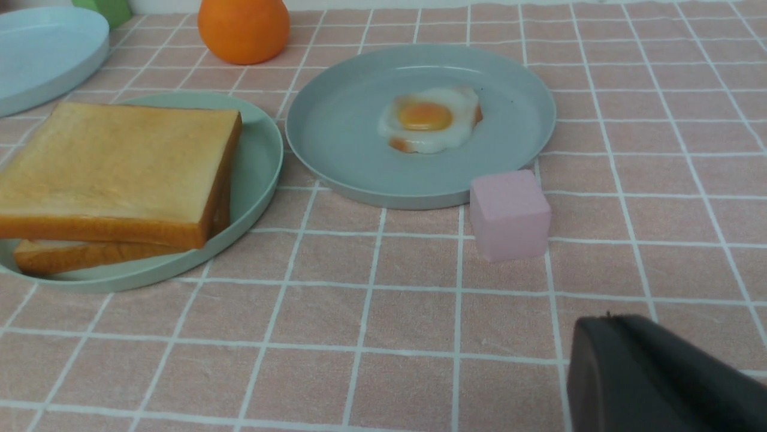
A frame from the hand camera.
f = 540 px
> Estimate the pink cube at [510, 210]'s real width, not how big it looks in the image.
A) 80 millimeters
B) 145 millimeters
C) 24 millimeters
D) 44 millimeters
D) 44 millimeters
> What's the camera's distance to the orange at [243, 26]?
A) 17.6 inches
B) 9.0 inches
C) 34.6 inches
A) 17.6 inches
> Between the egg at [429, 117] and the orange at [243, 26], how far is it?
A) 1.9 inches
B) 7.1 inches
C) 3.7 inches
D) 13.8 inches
B) 7.1 inches
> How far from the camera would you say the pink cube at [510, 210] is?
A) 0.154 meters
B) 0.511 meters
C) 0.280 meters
C) 0.280 meters
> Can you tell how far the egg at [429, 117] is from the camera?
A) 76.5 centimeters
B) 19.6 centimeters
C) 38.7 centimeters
C) 38.7 centimeters
